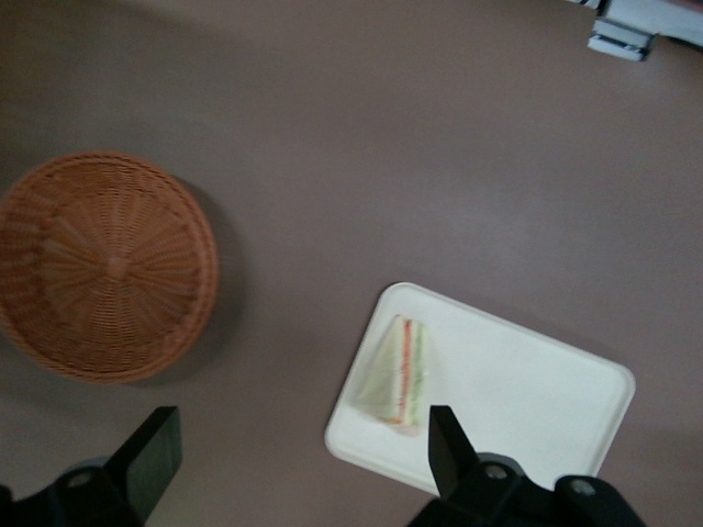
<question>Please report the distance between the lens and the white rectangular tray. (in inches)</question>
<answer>~23.5 in</answer>
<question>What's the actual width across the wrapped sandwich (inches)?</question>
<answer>~3.0 in</answer>
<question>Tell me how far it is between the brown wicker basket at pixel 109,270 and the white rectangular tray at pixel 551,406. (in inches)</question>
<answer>~25.2 in</answer>
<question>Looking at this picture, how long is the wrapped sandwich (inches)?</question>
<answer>~5.8 in</answer>
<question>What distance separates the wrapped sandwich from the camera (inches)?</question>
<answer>~23.4 in</answer>
